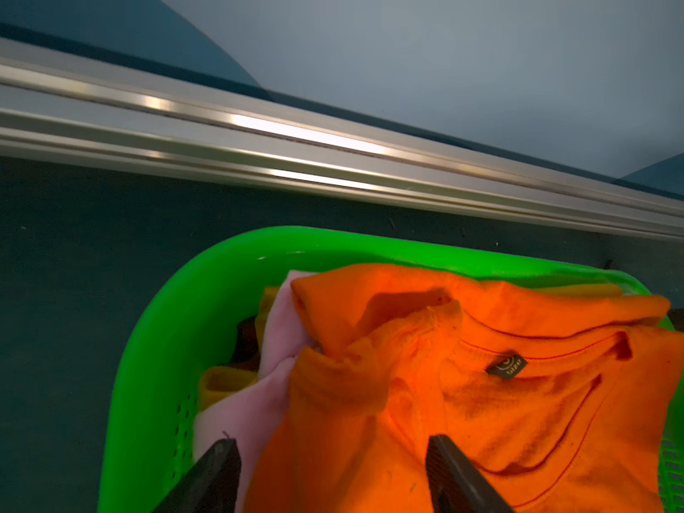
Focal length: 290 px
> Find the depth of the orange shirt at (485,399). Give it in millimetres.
173
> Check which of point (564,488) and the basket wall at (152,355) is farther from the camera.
point (564,488)
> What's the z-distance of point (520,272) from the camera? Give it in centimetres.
20.2
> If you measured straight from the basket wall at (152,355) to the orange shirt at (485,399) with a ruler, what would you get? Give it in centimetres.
17.8
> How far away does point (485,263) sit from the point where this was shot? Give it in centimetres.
19.1
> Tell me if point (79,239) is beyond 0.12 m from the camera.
yes
